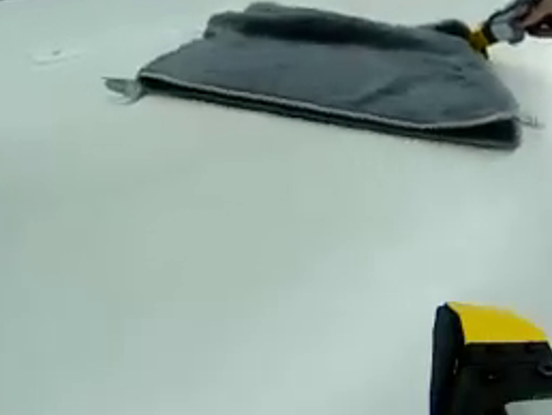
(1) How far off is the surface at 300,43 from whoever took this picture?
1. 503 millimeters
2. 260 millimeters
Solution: 1
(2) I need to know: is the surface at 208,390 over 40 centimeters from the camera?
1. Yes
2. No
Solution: 2
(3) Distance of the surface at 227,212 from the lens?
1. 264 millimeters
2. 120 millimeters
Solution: 1
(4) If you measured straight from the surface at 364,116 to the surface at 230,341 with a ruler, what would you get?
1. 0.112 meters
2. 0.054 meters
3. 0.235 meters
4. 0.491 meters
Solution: 3
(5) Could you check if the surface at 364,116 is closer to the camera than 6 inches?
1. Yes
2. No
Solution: 2
